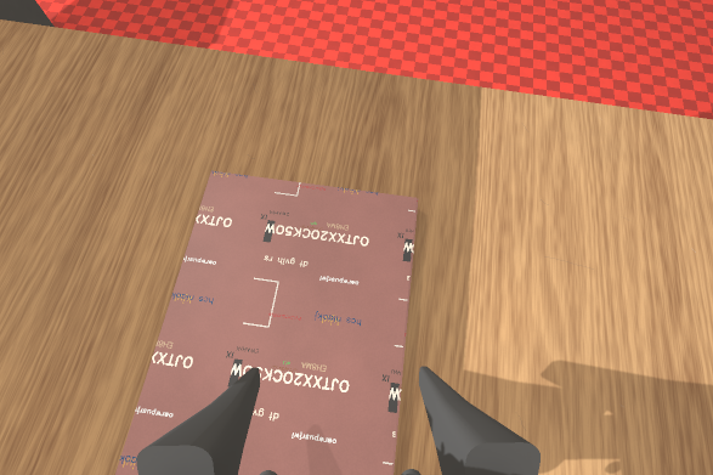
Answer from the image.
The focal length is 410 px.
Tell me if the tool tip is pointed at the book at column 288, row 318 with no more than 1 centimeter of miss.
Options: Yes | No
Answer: No
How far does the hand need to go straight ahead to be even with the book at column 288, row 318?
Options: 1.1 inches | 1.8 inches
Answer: 1.8 inches
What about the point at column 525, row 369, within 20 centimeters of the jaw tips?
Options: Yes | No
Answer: Yes
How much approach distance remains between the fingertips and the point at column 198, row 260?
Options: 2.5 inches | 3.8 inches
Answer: 2.5 inches
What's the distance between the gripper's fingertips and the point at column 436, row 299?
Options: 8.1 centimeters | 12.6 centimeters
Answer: 8.1 centimeters
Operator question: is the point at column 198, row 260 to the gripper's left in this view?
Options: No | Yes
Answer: Yes
